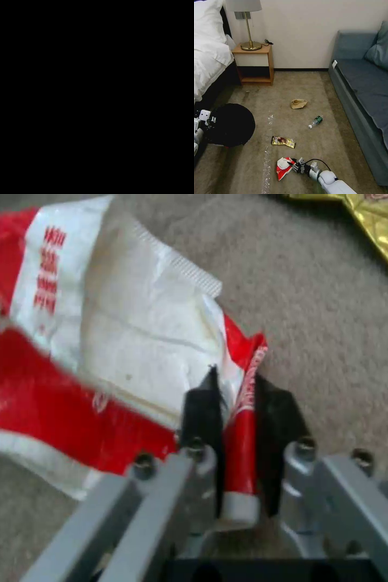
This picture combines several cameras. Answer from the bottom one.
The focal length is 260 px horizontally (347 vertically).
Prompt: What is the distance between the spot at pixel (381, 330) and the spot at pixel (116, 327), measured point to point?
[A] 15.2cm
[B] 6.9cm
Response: A

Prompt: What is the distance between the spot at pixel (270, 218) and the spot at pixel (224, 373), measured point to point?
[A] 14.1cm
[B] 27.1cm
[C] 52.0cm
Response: A

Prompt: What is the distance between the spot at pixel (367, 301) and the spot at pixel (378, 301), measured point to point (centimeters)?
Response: 0.7cm

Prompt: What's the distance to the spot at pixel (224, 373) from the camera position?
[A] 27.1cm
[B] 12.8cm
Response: B

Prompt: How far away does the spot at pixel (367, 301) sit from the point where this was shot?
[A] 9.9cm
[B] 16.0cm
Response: B

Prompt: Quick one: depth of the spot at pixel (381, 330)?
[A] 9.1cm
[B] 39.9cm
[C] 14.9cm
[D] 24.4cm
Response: C

